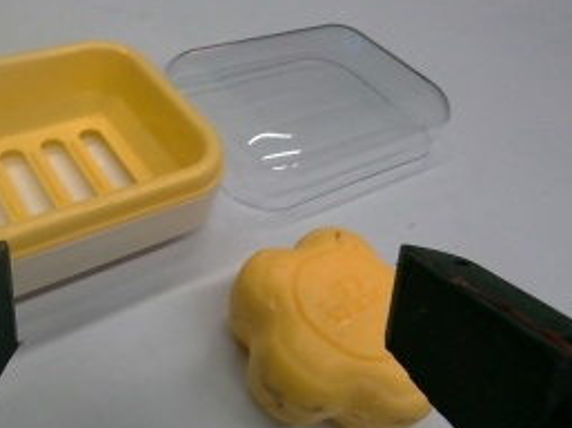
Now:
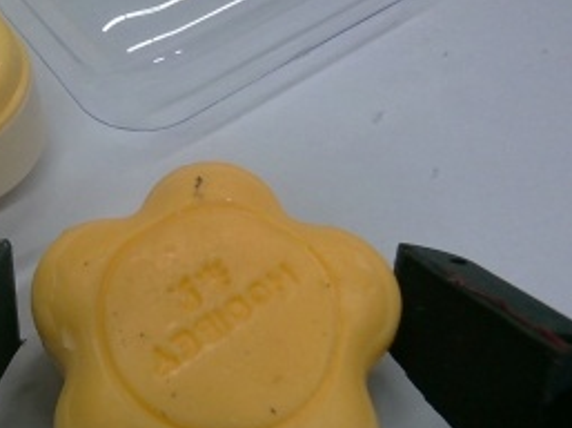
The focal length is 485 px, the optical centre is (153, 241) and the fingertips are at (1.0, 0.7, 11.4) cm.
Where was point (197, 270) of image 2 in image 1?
[344, 278]
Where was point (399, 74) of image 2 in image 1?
[423, 202]
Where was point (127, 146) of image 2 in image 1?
[253, 217]
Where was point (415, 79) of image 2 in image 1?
[433, 206]
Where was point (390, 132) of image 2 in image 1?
[419, 236]
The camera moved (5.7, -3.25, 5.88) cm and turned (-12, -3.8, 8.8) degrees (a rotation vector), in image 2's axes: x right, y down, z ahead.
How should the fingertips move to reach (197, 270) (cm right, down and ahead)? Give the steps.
Same point in image 1: (344, 278)
Lens distortion: small
Without the rotation = (344, 278) rotated by (12, 3.8, -8.8) degrees = (380, 142)
Shift in x = 380 − 197 = 183 px
Pixels from centre = 380 − 153 = 227 px
Depth = (focal length × move right − pixels from centre × move ahead) ÷ shift = (485 × 5.7 − 227 × 5.88) ÷ 183 = (2764.5 − 1334.76) ÷ 183 = 1429.74 ÷ 183 = 7.8 cm
Right of the camera = (x − centre x) × depth ÷ focal length = (197 − 153) × 7.8 ÷ 485 = 0.7 cm
Down from the camera = (y − centre y) × depth ÷ focal length = (270 − 241) × 7.8 ÷ 485 = 0.5 cm
From the fingertips = (right, down, depth) − fingertips = (0.7, 0.5, 7.8) − (1.0, 0.7, 11.4) = (-0.3, -0.2, -3.6) cm
Between the fingers? maybe
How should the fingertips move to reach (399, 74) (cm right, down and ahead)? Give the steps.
Same point in image 1: (423, 202)
Lens distortion: small
Without the rotation = (423, 202) rotated by (12, 3.8, -8.8) degrees = (464, 45)
Shift in x = 464 − 399 = 65 px
Pixels from centre = 464 − 153 = 311 px
Depth = (focal length × move right − pixels from centre × move ahead) ÷ shift = (485 × 5.7 − 311 × 5.88) ÷ 65 = (2764.5 − 1828.68) ÷ 65 = 935.82 ÷ 65 = 14.4 cm
Right of the camera = (x − centre x) × depth ÷ focal length = (399 − 153) × 14.4 ÷ 485 = 7.3 cm
Down from the camera = (y − centre y) × depth ÷ focal length = (74 − 241) × 14.4 ÷ 485 = -5.0 cm
From the fingertips = (right, down, depth) − fingertips = (7.3, -5.0, 14.4) − (1.0, 0.7, 11.4) = (6.3, -5.7, 3.0) cm
Between the fingers? no
